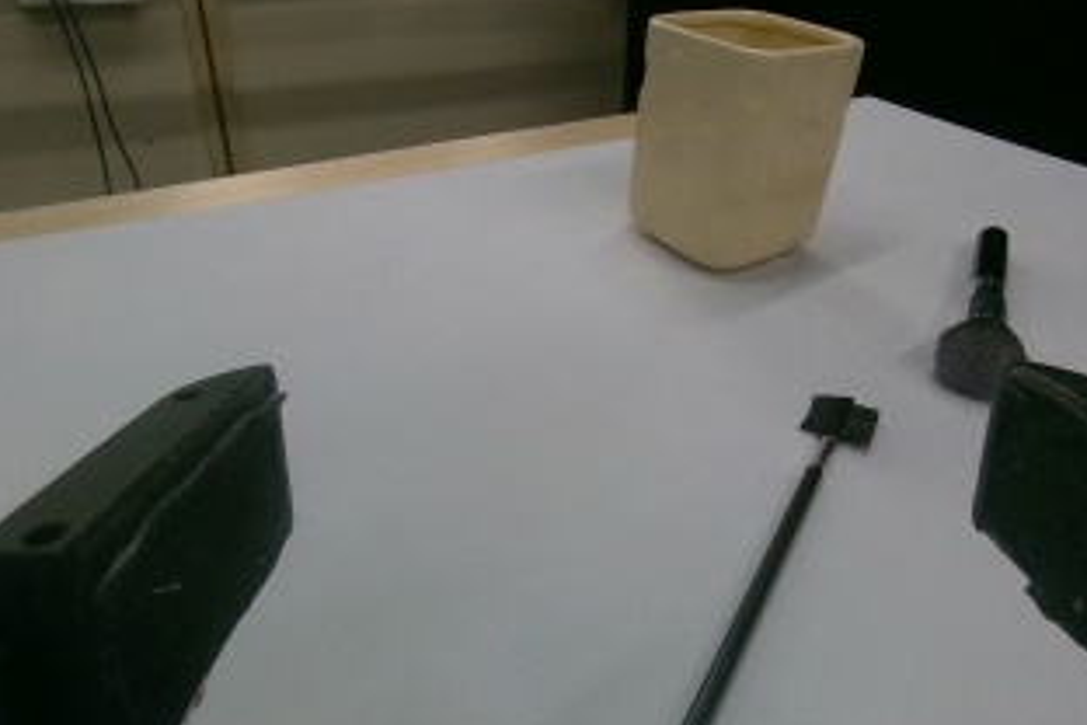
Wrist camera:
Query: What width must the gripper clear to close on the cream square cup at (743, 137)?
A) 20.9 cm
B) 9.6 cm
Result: B)
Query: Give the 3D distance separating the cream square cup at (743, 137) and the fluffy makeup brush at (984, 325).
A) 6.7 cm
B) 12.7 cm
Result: B)
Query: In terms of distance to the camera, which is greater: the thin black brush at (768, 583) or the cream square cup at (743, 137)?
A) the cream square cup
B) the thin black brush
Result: A)
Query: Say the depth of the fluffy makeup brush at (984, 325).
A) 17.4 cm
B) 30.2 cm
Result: B)
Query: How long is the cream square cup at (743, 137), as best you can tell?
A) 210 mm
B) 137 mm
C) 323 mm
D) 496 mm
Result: B)
